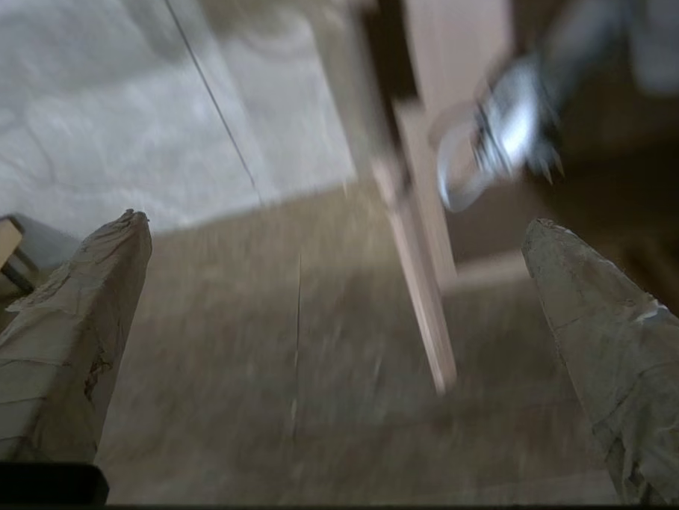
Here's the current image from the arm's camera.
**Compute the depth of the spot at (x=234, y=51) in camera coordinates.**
65.9 cm

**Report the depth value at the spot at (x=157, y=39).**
64.6 cm

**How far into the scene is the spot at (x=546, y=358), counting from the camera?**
53.2 cm

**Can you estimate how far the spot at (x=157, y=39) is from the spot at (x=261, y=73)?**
14.9 cm

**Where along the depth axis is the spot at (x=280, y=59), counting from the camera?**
66.8 cm

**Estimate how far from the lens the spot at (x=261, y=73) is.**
67.9 cm

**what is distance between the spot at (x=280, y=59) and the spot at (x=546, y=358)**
50.7 cm

